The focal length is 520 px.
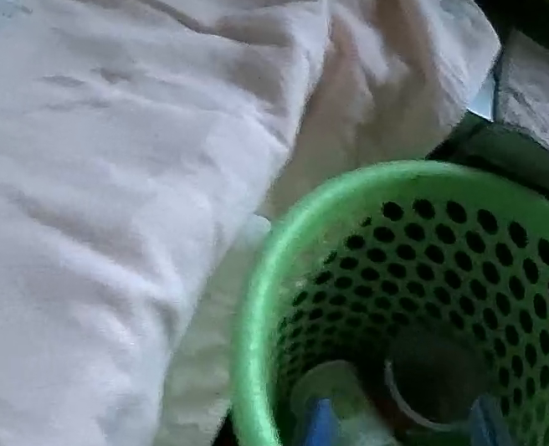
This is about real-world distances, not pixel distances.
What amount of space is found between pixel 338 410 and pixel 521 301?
16.2 cm

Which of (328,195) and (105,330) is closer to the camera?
(105,330)

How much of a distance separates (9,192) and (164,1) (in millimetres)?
166

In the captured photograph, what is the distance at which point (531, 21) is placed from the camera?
0.412 meters

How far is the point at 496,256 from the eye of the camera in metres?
0.335

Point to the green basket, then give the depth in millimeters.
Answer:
(264, 318), 225 millimeters

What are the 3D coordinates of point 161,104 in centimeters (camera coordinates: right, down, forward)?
(-5.7, -5.8, 24.5)

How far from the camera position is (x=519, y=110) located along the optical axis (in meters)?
0.309

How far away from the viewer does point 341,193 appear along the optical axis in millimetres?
279

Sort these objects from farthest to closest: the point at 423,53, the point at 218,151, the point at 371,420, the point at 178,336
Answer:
the point at 371,420, the point at 423,53, the point at 218,151, the point at 178,336

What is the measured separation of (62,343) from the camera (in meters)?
0.164

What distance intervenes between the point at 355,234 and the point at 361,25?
140mm

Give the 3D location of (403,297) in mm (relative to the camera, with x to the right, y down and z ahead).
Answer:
(98, 56, 381)

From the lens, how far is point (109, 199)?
0.203m

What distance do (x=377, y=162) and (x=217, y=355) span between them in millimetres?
151

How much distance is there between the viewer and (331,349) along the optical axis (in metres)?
0.405

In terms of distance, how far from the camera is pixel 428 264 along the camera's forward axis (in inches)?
13.98

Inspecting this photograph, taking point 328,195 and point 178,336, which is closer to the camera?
point 178,336
